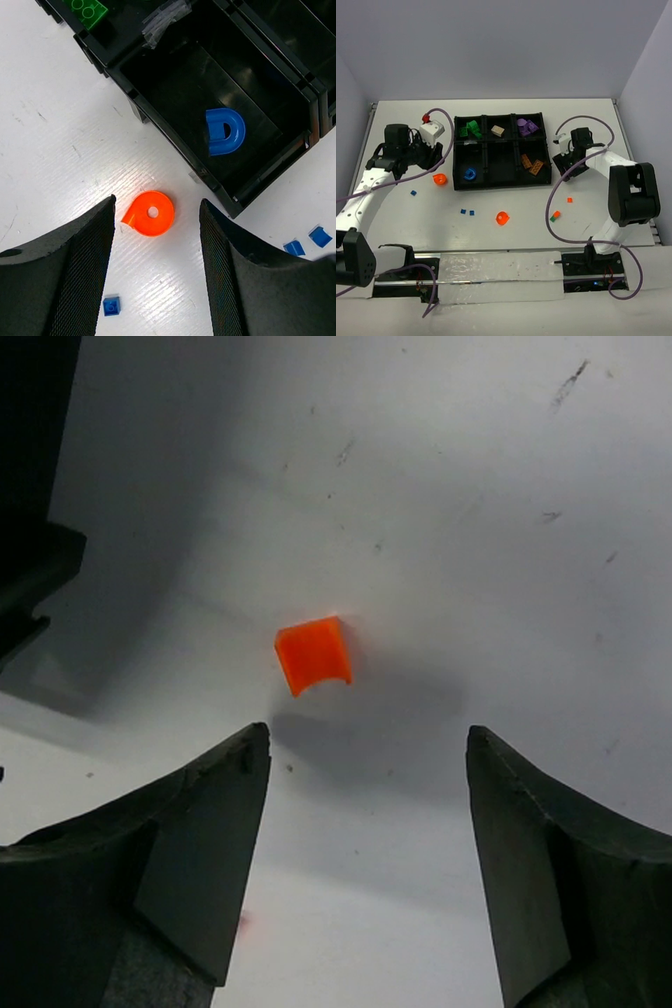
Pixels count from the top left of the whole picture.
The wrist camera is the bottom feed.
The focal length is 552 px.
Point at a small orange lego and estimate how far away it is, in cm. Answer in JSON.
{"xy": [314, 654], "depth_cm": 14.1}
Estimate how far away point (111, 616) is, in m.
0.138
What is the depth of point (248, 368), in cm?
11.4
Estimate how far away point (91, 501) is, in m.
0.124
